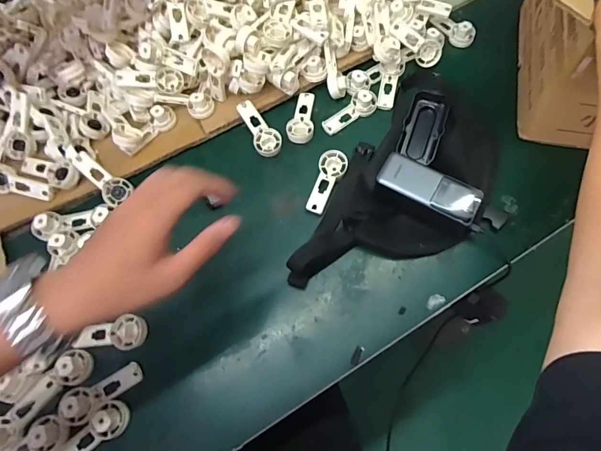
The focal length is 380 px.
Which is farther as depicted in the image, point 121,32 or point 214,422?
point 121,32

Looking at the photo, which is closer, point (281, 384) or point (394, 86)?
point (281, 384)

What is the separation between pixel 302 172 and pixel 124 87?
0.289m

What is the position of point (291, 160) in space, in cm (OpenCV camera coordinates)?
(-1.2, -9.8, 57.8)

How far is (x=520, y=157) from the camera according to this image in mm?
539

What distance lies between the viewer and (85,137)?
58.5 centimetres

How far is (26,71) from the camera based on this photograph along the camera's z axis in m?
0.614

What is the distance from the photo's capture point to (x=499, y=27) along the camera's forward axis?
639mm

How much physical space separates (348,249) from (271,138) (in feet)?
0.668

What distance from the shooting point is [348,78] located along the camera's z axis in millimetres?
598

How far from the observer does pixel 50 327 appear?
286 millimetres

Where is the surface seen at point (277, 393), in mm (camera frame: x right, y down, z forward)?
(-27, 201, 461)

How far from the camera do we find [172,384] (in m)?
0.473

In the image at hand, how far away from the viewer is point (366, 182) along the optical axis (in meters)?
0.537

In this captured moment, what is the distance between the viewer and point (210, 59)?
55.1 centimetres

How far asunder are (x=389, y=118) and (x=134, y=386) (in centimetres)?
51.0

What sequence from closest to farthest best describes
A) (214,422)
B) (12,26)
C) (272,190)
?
(214,422), (272,190), (12,26)

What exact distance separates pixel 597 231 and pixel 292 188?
354 millimetres

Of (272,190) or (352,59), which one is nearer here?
(272,190)

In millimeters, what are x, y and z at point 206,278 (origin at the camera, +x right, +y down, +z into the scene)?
(-123, 70, 511)

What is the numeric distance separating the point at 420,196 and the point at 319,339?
22.0cm

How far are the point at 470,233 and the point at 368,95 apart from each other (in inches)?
9.88

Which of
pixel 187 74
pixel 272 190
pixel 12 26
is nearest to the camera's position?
pixel 272 190
